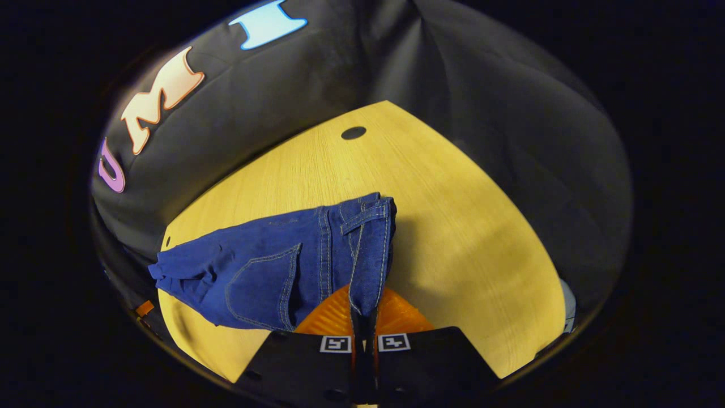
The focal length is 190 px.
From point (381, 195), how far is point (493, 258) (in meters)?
0.17

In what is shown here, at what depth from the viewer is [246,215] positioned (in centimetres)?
30.9

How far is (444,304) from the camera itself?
0.14 m

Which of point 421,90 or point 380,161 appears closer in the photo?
point 380,161

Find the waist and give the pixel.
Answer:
[372, 253]

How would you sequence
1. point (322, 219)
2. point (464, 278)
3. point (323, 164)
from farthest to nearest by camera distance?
point (323, 164)
point (322, 219)
point (464, 278)

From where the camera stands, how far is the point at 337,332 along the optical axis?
0.238 ft

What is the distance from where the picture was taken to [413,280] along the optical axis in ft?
0.55

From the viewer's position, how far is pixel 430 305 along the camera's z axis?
0.15m

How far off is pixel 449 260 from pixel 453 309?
6.0 centimetres

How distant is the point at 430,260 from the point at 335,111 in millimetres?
470

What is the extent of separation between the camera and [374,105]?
44.7 cm

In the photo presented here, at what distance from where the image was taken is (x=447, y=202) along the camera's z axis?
0.690 feet

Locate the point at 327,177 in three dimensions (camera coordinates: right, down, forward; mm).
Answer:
(-62, -60, 303)

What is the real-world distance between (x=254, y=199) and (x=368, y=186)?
0.802ft

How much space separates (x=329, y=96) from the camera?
1.261 feet

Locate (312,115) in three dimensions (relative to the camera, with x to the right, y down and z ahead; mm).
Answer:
(-137, -283, 419)
